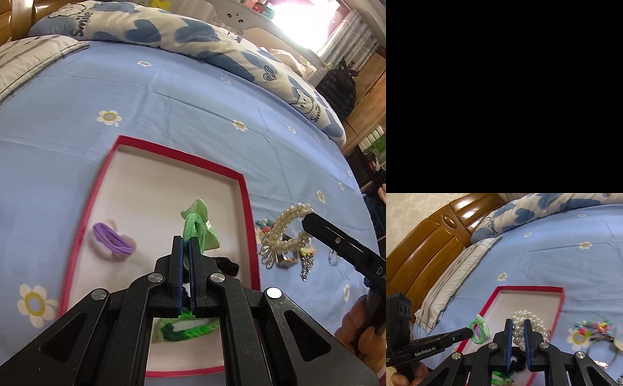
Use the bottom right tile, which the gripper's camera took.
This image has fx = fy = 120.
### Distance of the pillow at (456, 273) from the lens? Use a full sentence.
From the lens, the pillow at (456, 273) is about 647mm away.

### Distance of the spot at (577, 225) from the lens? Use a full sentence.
From the lens, the spot at (577, 225) is about 404mm away.

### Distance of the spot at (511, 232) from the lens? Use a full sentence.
From the lens, the spot at (511, 232) is about 774mm away.

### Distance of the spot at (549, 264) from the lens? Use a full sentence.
From the lens, the spot at (549, 264) is about 348mm away.

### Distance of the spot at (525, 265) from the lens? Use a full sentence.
From the lens, the spot at (525, 265) is about 416mm away.

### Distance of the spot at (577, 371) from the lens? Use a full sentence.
From the lens, the spot at (577, 371) is about 47mm away.

